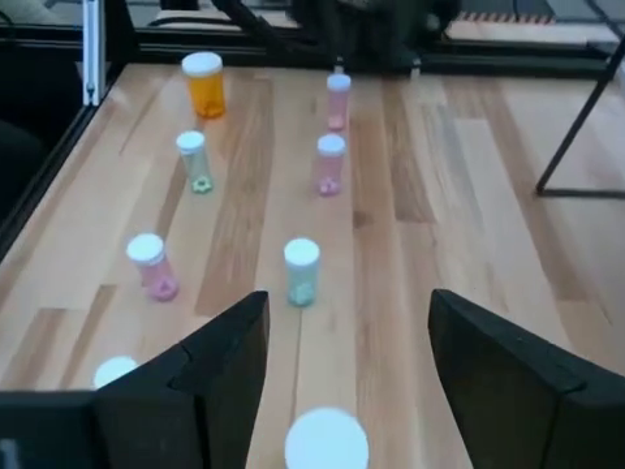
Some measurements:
| nearer item, the spot at pixel (522, 175) vs the spot at pixel (518, 50) | the spot at pixel (522, 175) |
| the spot at pixel (331, 381) distance from lens | 31.6 cm |
| measured distance the spot at pixel (522, 175) to the spot at pixel (396, 305) | 23.7 cm |
| the spot at pixel (466, 317) depth (from camera) | 8.6 cm |
